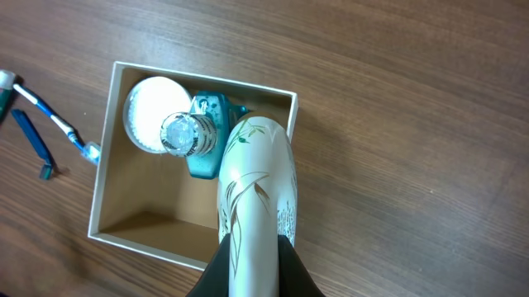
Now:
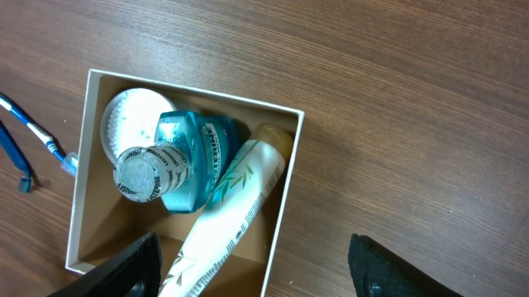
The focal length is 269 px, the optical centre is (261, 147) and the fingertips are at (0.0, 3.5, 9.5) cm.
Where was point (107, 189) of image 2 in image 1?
[125, 171]
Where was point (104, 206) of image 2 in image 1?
[121, 187]
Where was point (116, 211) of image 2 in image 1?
[131, 193]
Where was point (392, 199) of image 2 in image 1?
[379, 181]
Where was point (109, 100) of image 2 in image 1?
[130, 88]
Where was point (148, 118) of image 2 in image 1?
[166, 105]
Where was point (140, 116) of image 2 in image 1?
[158, 103]
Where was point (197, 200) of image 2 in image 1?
[216, 168]
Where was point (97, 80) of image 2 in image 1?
[120, 71]
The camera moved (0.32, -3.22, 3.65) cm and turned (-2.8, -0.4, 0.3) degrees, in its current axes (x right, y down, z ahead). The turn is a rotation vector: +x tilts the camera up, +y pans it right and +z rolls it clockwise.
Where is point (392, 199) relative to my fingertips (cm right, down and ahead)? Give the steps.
In image 1: (379, 181)
Lens distortion: small
Without the rotation = (379, 181) rotated by (2.8, 0.4, -0.3) degrees = (381, 167)
Shift in y = 167 − 199 = -32 px
Pixels from centre = 167 − 147 = 20 px
Depth = (focal length × move down − pixels from centre × move ahead) ÷ shift = (269 × (-3.22) − 20 × 3.65) ÷ (-32) = (-866.18 − 73) ÷ (-32) = -939.18 ÷ (-32) = 29.3 cm
Right of the camera = (x − centre x) × depth ÷ focal length = (392 − 261) × 29.3 ÷ 269 = 14.3 cm
Down from the camera = (y − centre y) × depth ÷ focal length = (199 − 147) × 29.3 ÷ 269 = 5.7 cm
Offset = (right, down, depth) − fingertips = (14.3, 5.7, 29.3) − (0.0, 3.5, 9.5) = (14.3, 2.2, 19.8) cm
Between the fingers? no
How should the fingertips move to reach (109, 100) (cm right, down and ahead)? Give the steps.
In image 1: (130, 88)
Lens distortion: small
Without the rotation = (130, 88) rotated by (2.8, 0.4, -0.3) degrees = (130, 75)
Shift in y = 75 − 100 = -25 px
Pixels from centre = 75 − 147 = -72 px
Depth = (focal length × move down − pixels from centre × move ahead) ÷ shift = (269 × (-3.22) − (-72) × 3.65) ÷ (-25) = (-866.18 − (-262.8)) ÷ (-25) = -603.38 ÷ (-25) = 24.1 cm
Right of the camera ≈ -13.8 cm
Down from the camera ≈ -4.3 cm
Offset = (right, down, depth) − fingertips = (-13.8, -4.3, 24.1) − (0.0, 3.5, 9.5) = (-13.8, -7.8, 14.6) cm
Between the fingers? no
